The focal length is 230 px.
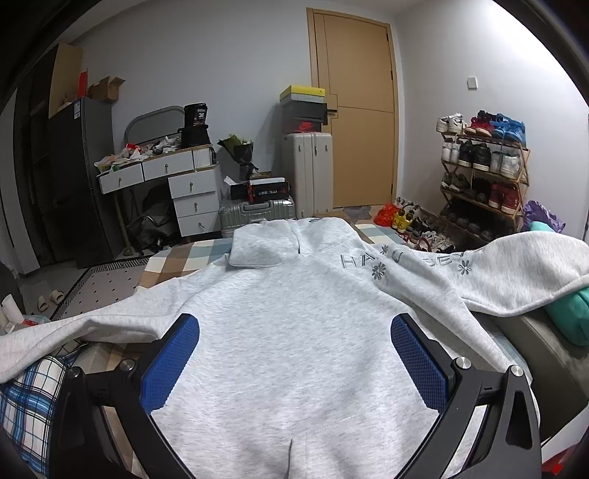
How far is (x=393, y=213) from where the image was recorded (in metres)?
1.64

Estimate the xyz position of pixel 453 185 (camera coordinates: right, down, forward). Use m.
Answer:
(1.027, -0.428, 1.164)

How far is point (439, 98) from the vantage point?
4.149 ft

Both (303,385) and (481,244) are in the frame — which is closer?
(303,385)

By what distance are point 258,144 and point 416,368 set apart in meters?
1.89

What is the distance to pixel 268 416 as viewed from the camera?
0.645 ft

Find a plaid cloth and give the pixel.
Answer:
(25,405)

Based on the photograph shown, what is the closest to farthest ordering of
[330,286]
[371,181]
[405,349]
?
1. [405,349]
2. [330,286]
3. [371,181]

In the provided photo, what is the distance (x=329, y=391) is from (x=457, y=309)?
0.21 meters

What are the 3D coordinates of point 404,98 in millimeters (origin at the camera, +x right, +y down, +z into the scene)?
(1081, -1517, 1677)

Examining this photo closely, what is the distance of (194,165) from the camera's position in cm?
130.1

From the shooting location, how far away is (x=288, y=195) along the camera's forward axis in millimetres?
1285

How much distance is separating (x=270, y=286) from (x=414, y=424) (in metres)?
0.32

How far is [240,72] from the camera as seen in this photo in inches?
53.91

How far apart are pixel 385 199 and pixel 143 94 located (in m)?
2.49

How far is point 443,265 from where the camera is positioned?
0.39 meters

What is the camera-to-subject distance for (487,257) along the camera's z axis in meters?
0.33

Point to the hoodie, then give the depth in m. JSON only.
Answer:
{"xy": [295, 332], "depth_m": 0.312}

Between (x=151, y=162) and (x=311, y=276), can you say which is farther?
(x=151, y=162)
